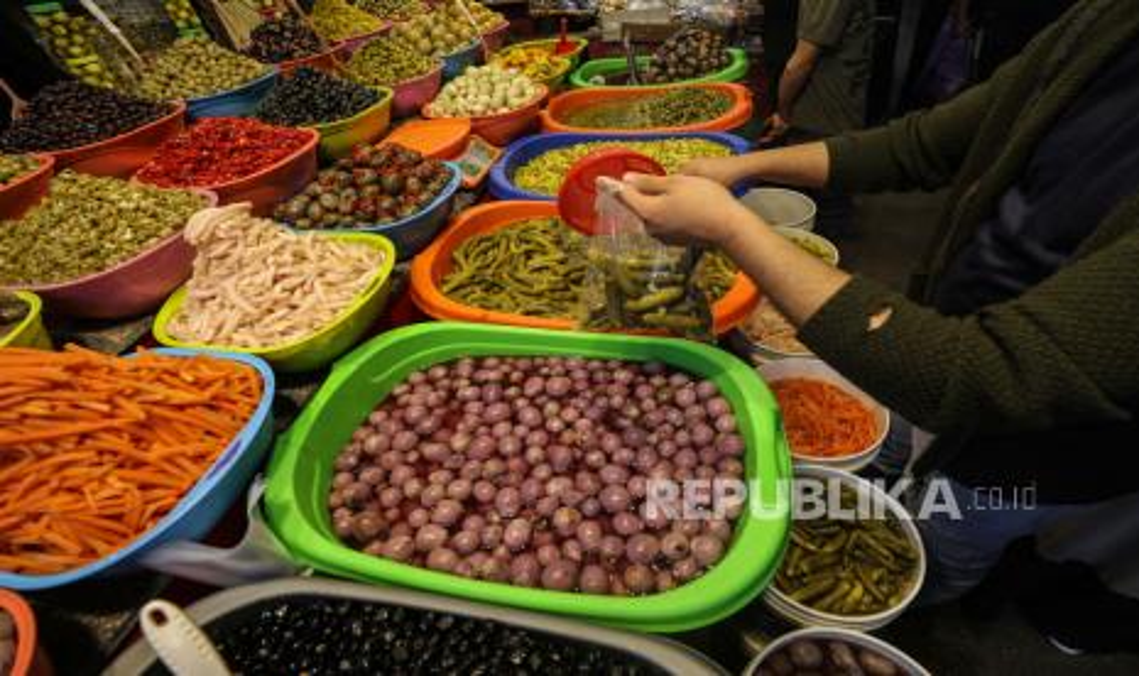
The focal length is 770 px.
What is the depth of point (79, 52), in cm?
148.3
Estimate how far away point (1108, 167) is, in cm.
70.0
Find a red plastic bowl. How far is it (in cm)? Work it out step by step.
Pixel: (126, 282)
Opposite edges: (50, 309), (216, 204)
Size in pixels = √((216 − 50)² + (309 − 204)²) = 196 px
Real size ≈ 25.7 cm
Distance = focal length × real size ÷ size in pixels = 770 × 25.7 ÷ 196 = 101.0 cm
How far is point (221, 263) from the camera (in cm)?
100.4
